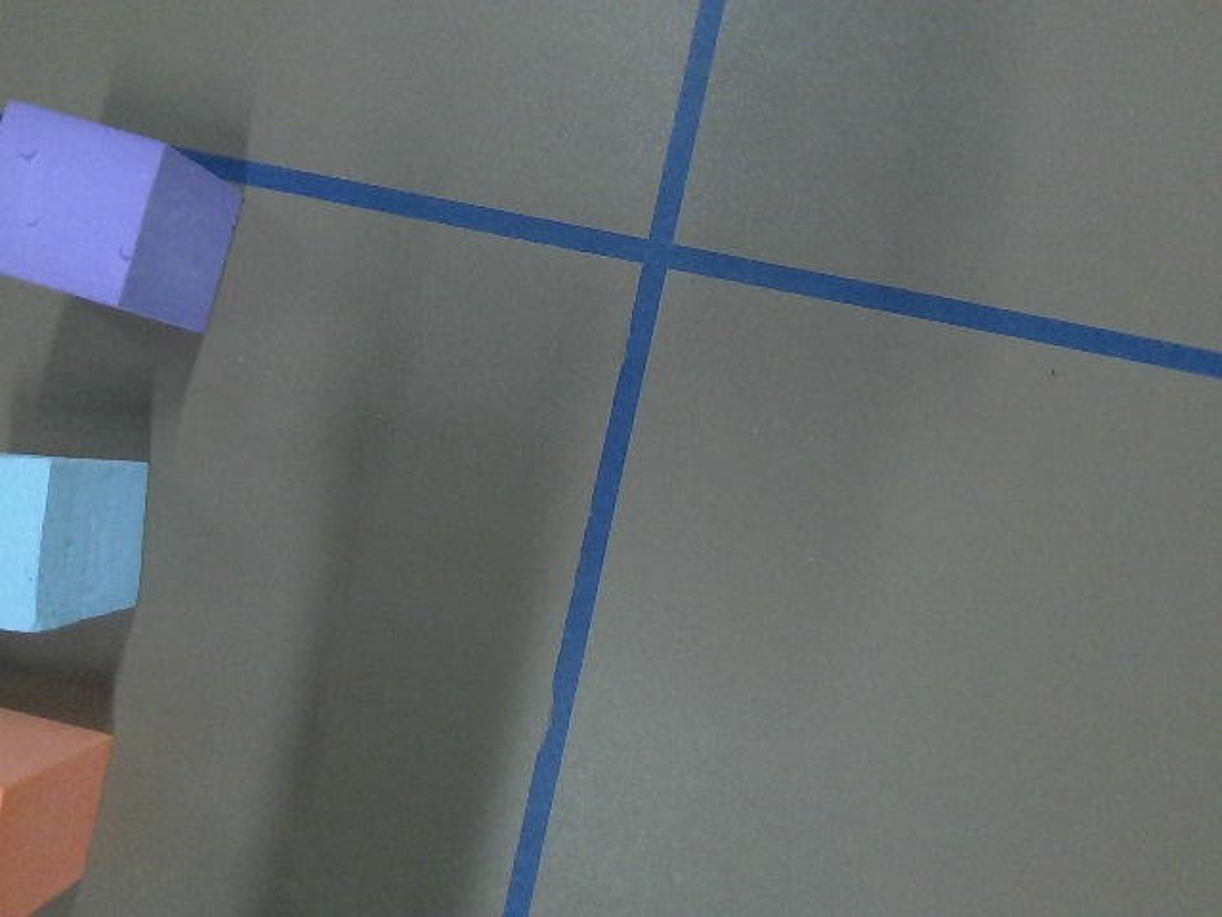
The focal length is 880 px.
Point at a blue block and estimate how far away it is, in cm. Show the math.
Position in the image: (67, 543)
Opposite edges: (74, 459), (74, 623)
Span in the image = 623 - 459 = 164 px
Real span ≈ 6.2 cm
Distance from the camera = focal length · real span / span in the image = 880 · 6.2 / 164 = 33.3 cm
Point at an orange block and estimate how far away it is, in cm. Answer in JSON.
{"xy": [48, 801], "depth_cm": 32.8}
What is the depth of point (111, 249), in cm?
30.9
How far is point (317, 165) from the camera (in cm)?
36.8
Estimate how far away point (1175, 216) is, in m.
0.355
